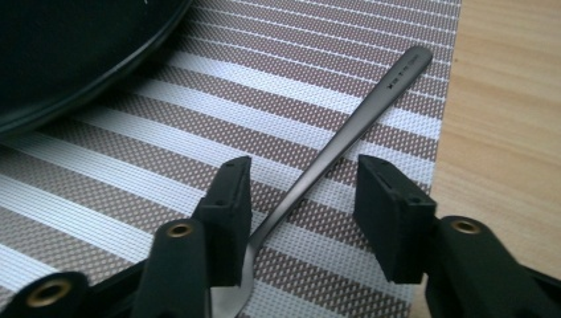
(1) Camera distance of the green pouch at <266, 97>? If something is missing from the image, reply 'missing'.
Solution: missing
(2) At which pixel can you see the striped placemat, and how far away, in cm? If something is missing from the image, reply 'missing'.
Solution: <197, 100>, 13.7 centimeters
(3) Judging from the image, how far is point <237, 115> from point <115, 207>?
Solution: 6.3 centimeters
